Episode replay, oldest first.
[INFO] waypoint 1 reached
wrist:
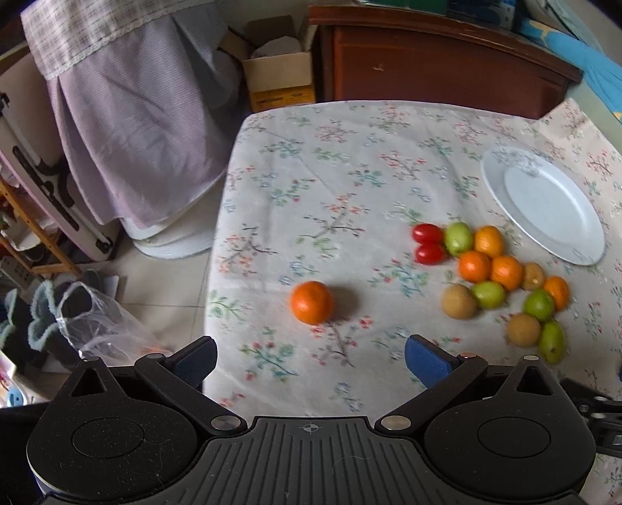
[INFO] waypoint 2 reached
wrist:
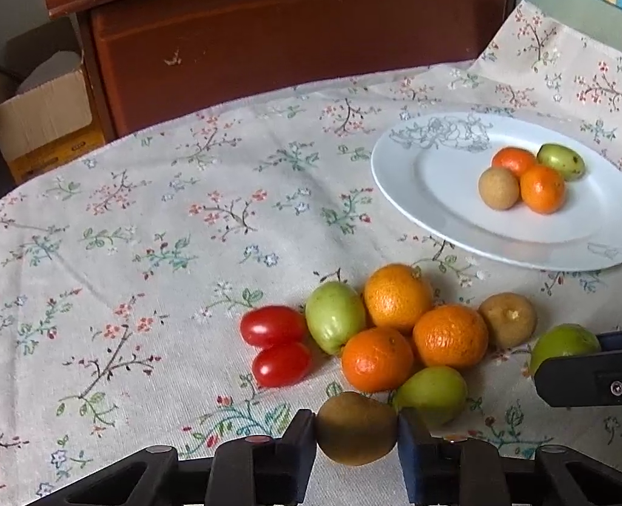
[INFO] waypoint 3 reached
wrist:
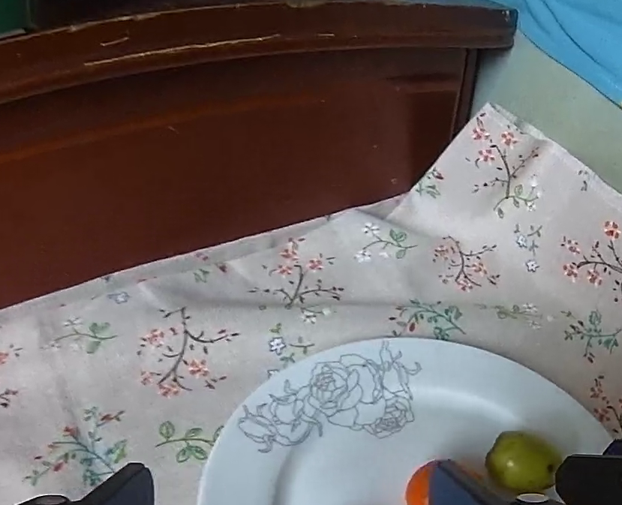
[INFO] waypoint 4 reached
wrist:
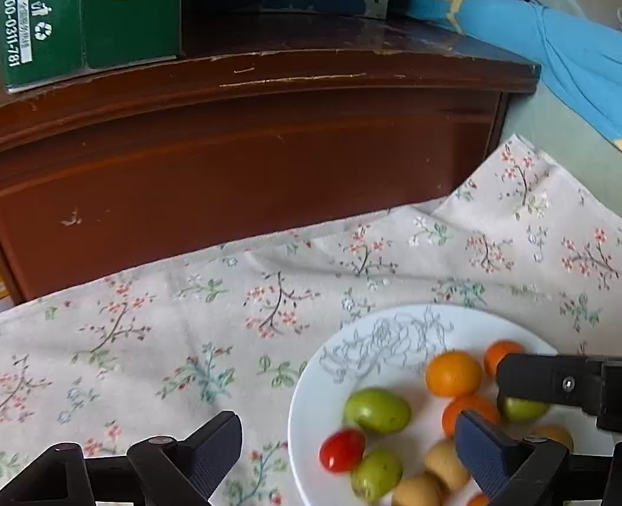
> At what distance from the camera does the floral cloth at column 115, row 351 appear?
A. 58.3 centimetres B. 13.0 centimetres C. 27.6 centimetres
C.
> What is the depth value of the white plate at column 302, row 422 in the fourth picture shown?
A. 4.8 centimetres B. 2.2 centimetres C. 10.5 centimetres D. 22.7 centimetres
D.
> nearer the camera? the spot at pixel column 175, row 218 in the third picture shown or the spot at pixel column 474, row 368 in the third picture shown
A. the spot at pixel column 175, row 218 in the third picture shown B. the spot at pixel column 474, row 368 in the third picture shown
B.
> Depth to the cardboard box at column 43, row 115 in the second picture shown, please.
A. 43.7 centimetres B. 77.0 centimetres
A.
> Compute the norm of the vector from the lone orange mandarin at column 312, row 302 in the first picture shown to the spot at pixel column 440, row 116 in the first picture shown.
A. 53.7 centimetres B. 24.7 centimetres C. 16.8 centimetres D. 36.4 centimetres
D.
